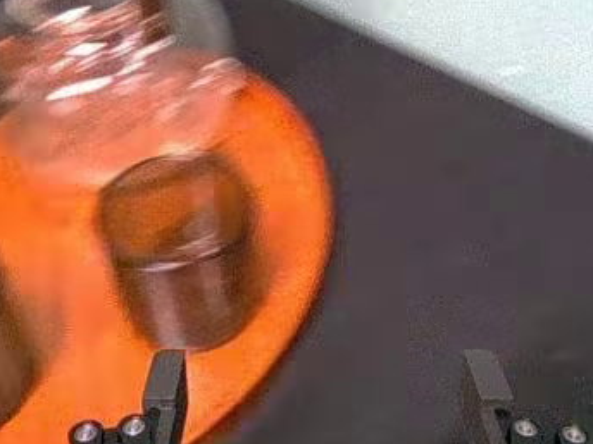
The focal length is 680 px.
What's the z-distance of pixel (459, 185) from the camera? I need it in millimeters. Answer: I'd estimate 377mm.
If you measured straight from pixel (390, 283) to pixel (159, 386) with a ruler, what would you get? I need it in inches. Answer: The distance is about 7.1in.
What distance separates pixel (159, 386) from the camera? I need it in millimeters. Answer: Its depth is about 165mm.
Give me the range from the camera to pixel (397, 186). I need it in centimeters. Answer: Around 37.6cm.
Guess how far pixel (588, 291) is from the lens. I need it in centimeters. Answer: Maybe 32.3cm.
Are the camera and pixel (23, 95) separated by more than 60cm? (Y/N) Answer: N
